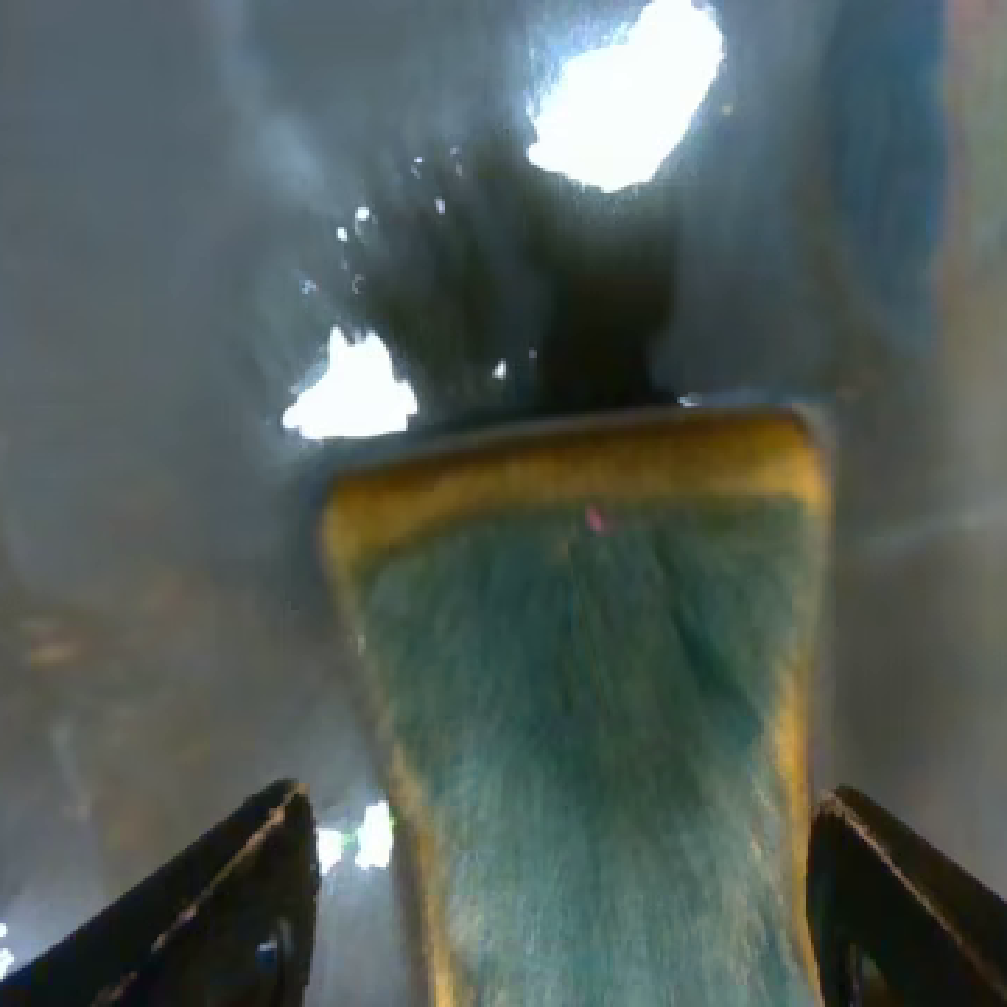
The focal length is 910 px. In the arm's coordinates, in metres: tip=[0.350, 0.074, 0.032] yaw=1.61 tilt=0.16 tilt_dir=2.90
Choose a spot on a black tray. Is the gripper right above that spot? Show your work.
Black tray: pixel (93, 420)
Where the gripper would land: (550, 700)
Error right in the image ≈ -0.058 m
Error up in the image ≈ 0.038 m
Image right, in the arm's axes = (cos(yaw), sin(yaw)) = (cos(1.61), sin(1.61)) = (-0.039, 0.999)
Image up, in the arm's axes = (-sin(yaw), cos(yaw)) = (-0.999, -0.039)
Move = error right × image right + error up × image up = -0.058 × (-0.039, 0.999) + 0.038 × (-0.999, -0.039) = (-0.036, -0.059) m
New position = tip + move = (0.350, 0.074) + (-0.036, -0.059) = (0.314, 0.015) m
Length of the move = √((-0.036)² + (-0.059)²) = 0.069 m
Lined up (within 0.02 m)? 0.069 ≥ 0.02, so no
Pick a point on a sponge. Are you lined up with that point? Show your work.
Sponge: pixel (583, 697)
Where the gripper would land: (550, 700)
Error right in the image ≈ 0.005 m
Error up in the image ≈ 0.001 m
Image right, in the arm's axes = (cos(yaw), sin(yaw)) = (cos(1.61), sin(1.61)) = (-0.039, 0.999)
Image up, in the arm's axes = (-sin(yaw), cos(yaw)) = (-0.999, -0.039)
Move = error right × image right + error up × image up = 0.005 × (-0.039, 0.999) + 0.001 × (-0.999, -0.039) = (-0.001, 0.005) m
New position = tip + move = (0.350, 0.074) + (-0.001, 0.005) = (0.349, 0.079) m
Length of the move = √((-0.001)² + 0.005²) = 0.005 m
Lined up (within 0.02 m)? 0.005 < 0.02, so yes
